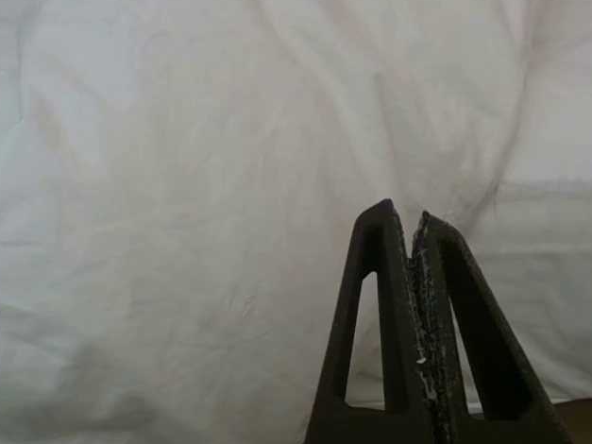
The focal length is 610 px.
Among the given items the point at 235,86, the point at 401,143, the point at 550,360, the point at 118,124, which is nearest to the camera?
the point at 118,124

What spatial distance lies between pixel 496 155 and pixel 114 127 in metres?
0.27

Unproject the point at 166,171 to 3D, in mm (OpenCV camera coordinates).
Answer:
(-64, -25, 321)

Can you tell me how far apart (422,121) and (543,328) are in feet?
0.70

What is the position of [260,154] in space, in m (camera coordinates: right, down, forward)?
(-0.019, -0.037, 0.350)

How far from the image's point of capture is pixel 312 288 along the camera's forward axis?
0.36 meters

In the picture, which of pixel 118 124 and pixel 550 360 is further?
pixel 550 360

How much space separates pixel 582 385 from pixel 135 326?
0.41 m

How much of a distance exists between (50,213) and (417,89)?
25.2 cm

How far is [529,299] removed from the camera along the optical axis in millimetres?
481

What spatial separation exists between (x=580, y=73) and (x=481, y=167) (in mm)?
197

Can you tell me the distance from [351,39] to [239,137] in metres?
0.12

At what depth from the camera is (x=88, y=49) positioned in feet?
1.13

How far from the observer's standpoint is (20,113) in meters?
0.32

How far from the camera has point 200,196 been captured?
1.069ft

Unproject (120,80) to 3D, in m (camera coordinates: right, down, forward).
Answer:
(-0.090, -0.072, 0.333)

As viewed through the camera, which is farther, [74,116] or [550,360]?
[550,360]

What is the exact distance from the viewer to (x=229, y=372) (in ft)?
1.12

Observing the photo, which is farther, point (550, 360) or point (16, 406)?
point (550, 360)

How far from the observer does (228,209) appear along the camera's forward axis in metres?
0.33

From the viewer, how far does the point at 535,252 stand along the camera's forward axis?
46.3 centimetres

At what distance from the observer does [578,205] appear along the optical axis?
448 millimetres

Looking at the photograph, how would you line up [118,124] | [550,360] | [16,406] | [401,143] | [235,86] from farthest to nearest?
1. [550,360]
2. [401,143]
3. [235,86]
4. [118,124]
5. [16,406]
